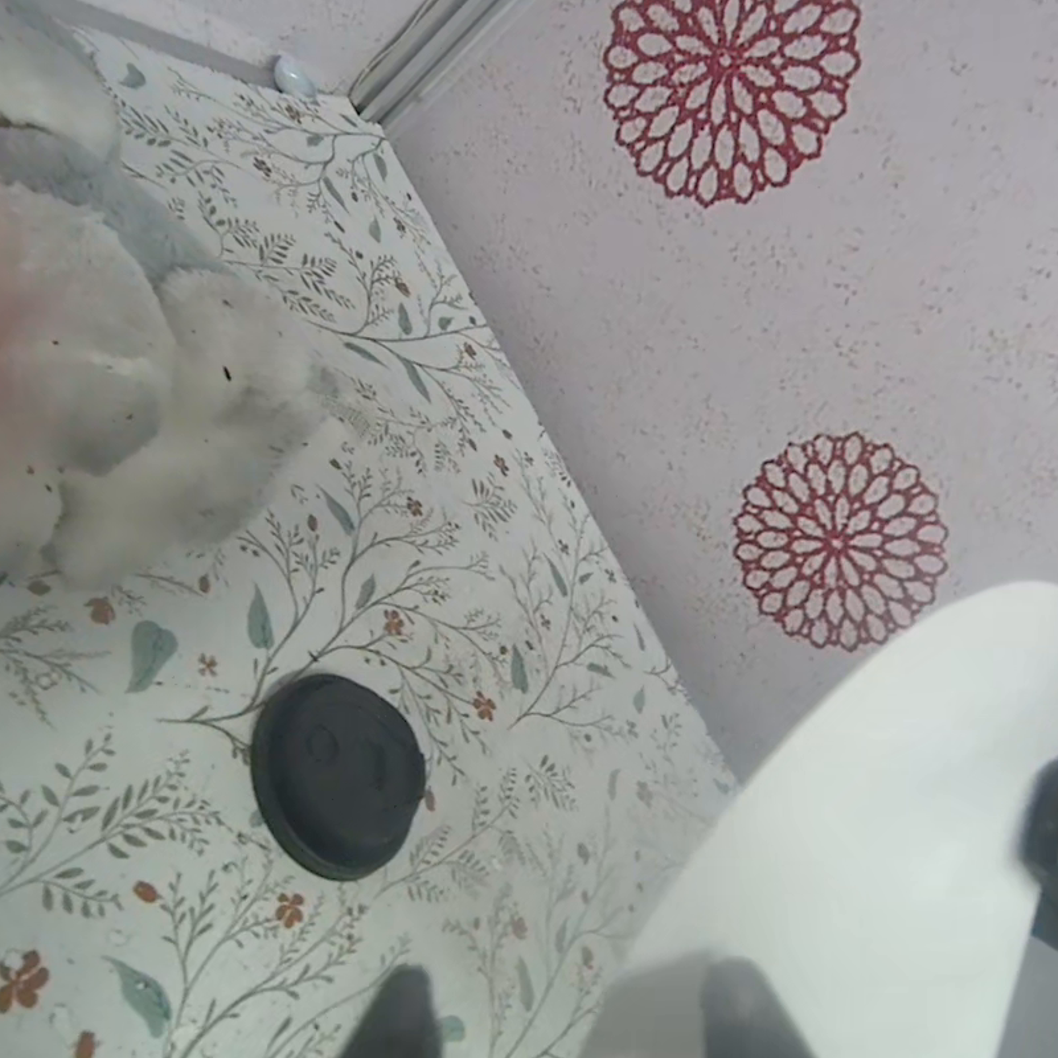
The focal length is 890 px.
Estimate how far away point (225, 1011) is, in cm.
33.3
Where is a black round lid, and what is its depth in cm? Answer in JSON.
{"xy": [332, 750], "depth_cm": 41.3}
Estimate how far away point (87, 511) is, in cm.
34.3
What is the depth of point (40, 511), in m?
0.315
